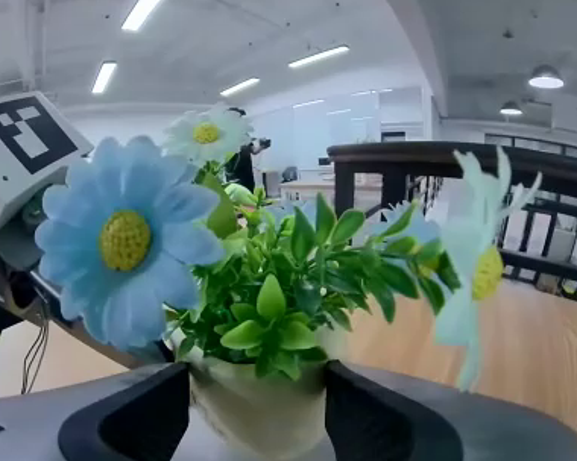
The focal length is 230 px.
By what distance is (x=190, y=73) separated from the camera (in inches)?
193.27

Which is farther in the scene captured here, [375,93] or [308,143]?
[308,143]

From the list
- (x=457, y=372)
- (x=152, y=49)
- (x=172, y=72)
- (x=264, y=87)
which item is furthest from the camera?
(x=264, y=87)

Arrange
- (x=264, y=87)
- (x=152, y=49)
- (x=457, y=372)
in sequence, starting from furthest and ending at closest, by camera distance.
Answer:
(x=264, y=87)
(x=152, y=49)
(x=457, y=372)

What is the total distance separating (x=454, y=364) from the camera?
0.744 feet

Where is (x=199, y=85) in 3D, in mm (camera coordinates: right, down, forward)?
(-2233, -3877, 5300)

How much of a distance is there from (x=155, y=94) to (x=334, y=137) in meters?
4.323

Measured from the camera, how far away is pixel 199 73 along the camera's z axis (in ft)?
16.664

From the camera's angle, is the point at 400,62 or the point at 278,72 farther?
the point at 278,72

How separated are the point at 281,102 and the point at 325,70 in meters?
1.327

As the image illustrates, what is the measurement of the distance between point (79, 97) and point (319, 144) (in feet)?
17.642

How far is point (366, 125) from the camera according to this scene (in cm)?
462.4

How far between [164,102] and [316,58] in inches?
144.49

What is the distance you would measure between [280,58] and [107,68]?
372.6cm

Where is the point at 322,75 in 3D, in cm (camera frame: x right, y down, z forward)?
(82.0, -348.1, 470.3)

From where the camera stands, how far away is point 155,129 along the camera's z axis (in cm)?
485.0

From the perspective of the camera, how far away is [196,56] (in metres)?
4.192

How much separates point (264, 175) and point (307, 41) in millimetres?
3316

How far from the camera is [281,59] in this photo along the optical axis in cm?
481.2

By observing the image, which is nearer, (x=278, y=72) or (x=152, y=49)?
(x=152, y=49)

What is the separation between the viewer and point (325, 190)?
1920mm

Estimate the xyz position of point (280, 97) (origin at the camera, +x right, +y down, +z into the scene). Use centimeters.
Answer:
(-15.4, -334.0, 541.4)

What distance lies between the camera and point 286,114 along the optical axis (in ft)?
17.888
